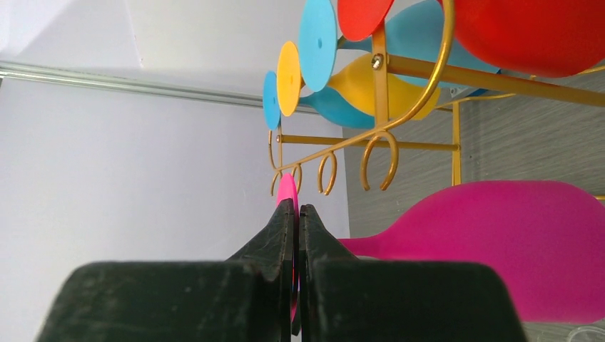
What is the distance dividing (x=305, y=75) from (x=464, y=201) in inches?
6.79

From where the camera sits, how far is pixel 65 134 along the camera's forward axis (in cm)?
79.4

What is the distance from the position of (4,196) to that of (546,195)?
1.002m

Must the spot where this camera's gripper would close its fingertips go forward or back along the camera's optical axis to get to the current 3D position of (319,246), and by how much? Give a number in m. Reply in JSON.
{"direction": "back", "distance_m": 0.062}

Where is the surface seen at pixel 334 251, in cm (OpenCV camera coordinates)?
(0.8, 2.2, 8.4)

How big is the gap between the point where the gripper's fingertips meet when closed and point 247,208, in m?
0.779

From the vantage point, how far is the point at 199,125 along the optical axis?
920 mm

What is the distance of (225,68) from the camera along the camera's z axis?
839mm

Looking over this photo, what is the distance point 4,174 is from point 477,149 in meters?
1.025

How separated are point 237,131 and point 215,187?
0.626 feet

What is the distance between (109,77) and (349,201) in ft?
2.507

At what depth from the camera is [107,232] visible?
0.770 metres

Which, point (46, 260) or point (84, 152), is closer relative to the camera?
point (46, 260)

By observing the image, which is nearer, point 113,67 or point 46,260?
point 46,260

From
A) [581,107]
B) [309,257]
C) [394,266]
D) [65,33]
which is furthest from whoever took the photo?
[65,33]

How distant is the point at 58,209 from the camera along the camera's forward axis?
74.7 cm

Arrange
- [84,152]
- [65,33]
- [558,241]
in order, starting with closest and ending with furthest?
[558,241] → [65,33] → [84,152]

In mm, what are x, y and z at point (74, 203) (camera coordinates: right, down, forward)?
(-573, 79, 762)

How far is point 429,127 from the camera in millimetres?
608

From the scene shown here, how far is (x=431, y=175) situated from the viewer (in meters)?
0.595

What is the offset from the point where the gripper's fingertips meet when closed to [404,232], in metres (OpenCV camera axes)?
(0.056, 0.015, 0.011)

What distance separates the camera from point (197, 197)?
86.6 cm

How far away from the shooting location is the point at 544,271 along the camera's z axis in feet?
0.472

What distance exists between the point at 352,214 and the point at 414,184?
0.291 meters

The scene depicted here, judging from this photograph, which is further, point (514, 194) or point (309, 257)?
point (514, 194)

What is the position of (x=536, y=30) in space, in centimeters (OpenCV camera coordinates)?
(17.5, -10.7, 23.0)

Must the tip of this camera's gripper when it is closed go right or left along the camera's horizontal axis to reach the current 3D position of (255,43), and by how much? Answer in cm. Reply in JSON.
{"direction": "left", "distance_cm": 11.4}
